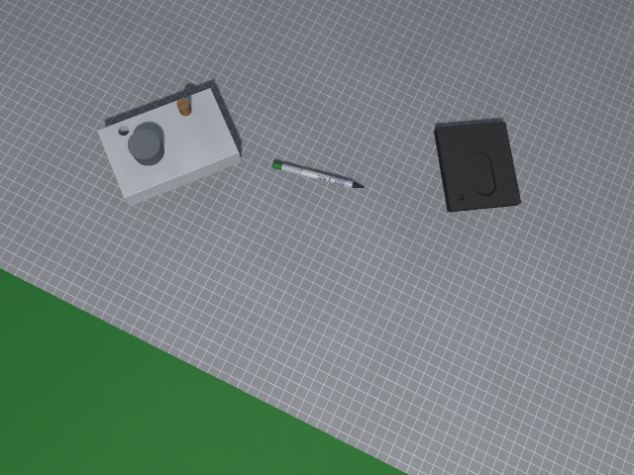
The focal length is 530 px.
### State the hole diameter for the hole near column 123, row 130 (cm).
Approx. 1 centimetre.

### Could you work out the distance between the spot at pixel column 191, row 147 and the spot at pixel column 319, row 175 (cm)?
Approx. 13 centimetres.

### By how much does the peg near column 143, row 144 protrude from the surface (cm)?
Approx. 2 centimetres.

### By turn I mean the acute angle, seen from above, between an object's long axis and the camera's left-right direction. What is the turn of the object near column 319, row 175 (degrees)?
Approx. 14 degrees.

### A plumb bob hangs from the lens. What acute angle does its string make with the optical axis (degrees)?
Approx. 12 degrees.

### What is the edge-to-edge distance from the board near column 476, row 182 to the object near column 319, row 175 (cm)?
Approx. 8 centimetres.

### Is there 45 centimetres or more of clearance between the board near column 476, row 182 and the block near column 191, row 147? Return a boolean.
False

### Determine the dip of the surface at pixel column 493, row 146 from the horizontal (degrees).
Approx. 0 degrees.

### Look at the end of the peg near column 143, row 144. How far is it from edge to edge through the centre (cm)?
Approx. 3 centimetres.

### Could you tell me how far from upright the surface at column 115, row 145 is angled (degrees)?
Approx. 90 degrees.

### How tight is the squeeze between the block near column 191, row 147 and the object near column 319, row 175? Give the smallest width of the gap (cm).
Approx. 3 centimetres.

